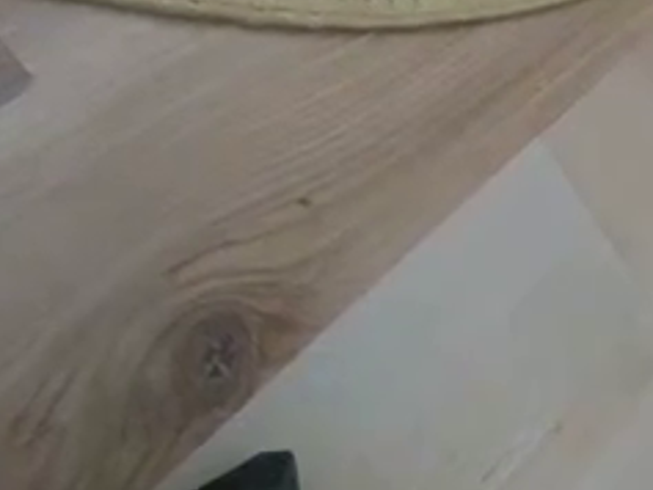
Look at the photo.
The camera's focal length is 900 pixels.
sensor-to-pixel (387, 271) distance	122 millimetres
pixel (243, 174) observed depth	116 millimetres
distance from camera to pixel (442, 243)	127 millimetres
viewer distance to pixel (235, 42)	120 millimetres
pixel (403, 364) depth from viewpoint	120 millimetres
